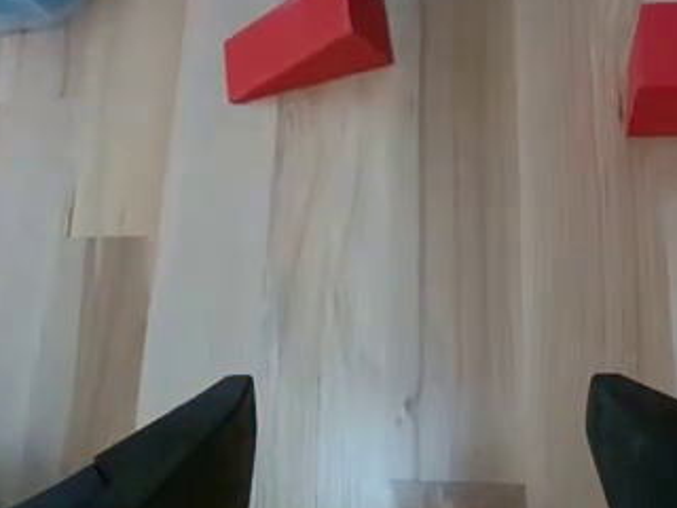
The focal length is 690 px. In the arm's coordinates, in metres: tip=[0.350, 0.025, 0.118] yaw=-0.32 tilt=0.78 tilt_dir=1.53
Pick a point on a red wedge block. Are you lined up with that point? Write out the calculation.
Red wedge block: pixel (309, 34)
Going straight down, the gripper lands at: (484, 486)
Error right in the picture ≈ -0.047 m
Error up in the picture ≈ 0.152 m
Picture right, in the arm's axes = (cos(yaw), sin(yaw)) = (cos(-0.32), sin(-0.32)) = (0.949, -0.315)
Picture up, in the arm's axes = (-sin(yaw), cos(yaw)) = (0.315, 0.949)
Move = error right · picture right + error up · picture up = -0.047 · (0.949, -0.315) + 0.152 · (0.315, 0.949) = (0.003, 0.159) m
Goal = tip + move = (0.350, 0.025) + (0.003, 0.159) = (0.353, 0.184) m
Distance to move = √(0.003² + 0.159²) = 0.159 m
Lined up (within 0.02 m)? 0.159 ≥ 0.02, so no
